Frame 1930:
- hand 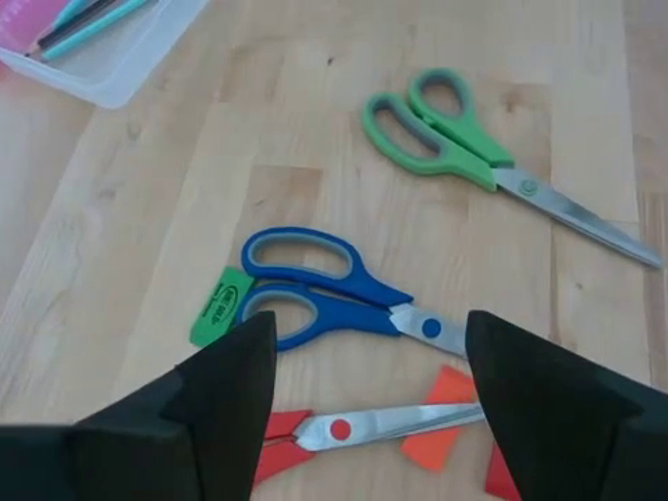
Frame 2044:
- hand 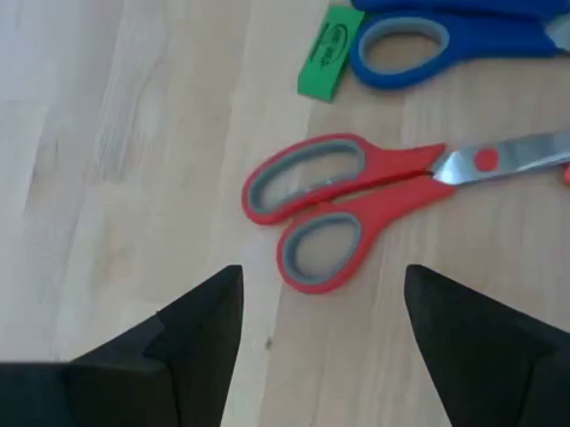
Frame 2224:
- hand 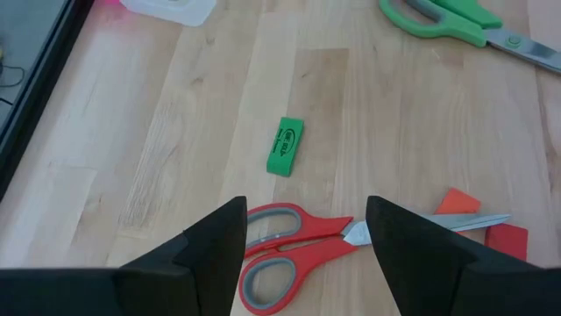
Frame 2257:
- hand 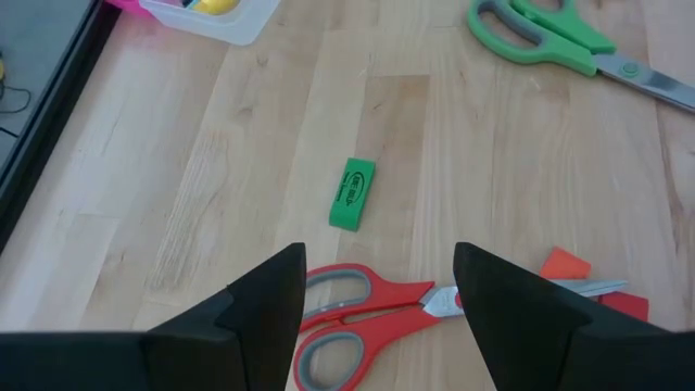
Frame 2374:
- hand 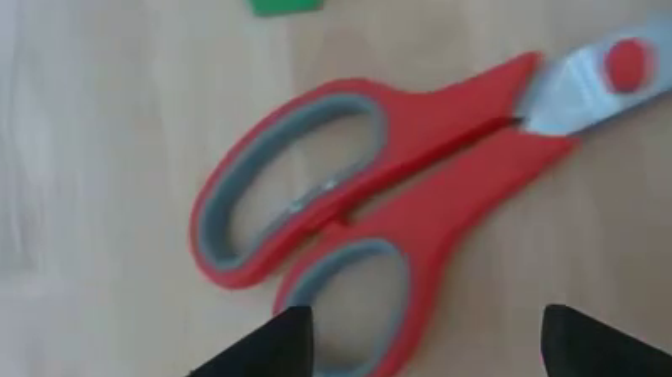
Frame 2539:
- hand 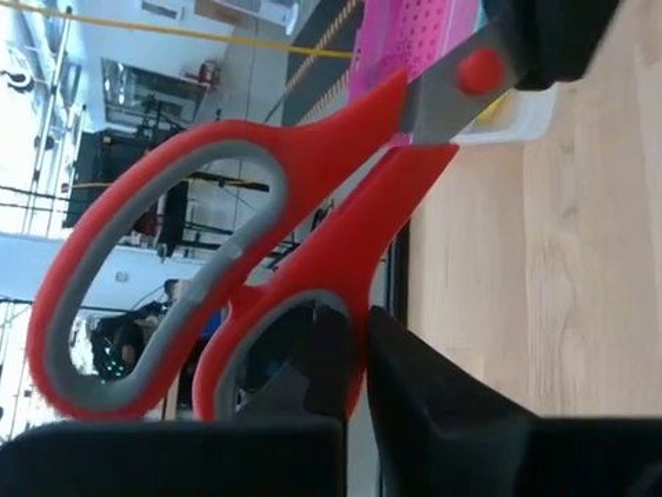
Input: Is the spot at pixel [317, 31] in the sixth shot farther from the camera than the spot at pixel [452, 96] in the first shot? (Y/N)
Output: Y
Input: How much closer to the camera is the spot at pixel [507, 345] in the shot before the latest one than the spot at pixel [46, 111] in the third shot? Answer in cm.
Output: 20.7 centimeters
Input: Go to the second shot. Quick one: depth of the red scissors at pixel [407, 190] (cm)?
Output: 17.2 centimeters
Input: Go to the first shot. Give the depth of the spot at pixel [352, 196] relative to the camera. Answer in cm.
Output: 28.3 centimeters
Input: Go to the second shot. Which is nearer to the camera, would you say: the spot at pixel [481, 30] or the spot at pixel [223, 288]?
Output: the spot at pixel [223, 288]
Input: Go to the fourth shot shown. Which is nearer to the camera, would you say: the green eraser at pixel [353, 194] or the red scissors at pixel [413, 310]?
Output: the red scissors
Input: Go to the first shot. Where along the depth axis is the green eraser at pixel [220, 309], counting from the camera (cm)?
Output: 25.8 centimeters
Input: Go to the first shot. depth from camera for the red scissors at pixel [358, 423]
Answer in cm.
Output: 22.3 centimeters
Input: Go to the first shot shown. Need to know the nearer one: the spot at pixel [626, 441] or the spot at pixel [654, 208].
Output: the spot at pixel [626, 441]
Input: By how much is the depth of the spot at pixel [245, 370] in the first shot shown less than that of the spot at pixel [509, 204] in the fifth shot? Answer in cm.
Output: 4.5 centimeters
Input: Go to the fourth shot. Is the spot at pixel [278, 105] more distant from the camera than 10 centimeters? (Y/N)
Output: Y
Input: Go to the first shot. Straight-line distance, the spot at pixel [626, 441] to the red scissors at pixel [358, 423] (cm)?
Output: 17.9 centimeters
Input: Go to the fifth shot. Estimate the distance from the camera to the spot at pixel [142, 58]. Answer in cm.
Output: 17.5 centimeters
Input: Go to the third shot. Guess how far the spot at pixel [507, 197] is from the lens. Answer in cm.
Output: 18.7 centimeters
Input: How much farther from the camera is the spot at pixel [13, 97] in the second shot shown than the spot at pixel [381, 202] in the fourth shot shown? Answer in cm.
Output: 4.1 centimeters
